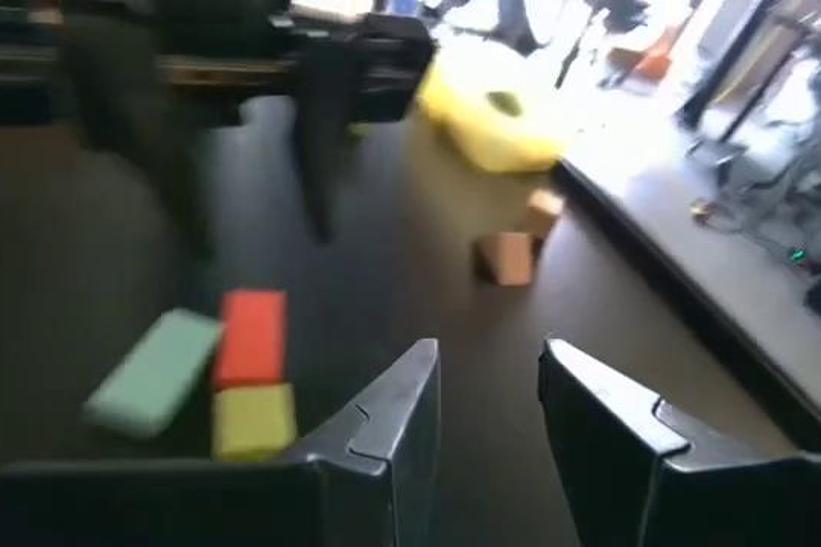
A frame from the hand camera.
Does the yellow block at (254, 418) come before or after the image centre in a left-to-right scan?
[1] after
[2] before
[2] before
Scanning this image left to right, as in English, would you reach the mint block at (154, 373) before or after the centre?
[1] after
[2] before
[2] before
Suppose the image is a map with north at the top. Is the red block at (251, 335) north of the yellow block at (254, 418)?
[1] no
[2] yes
[2] yes
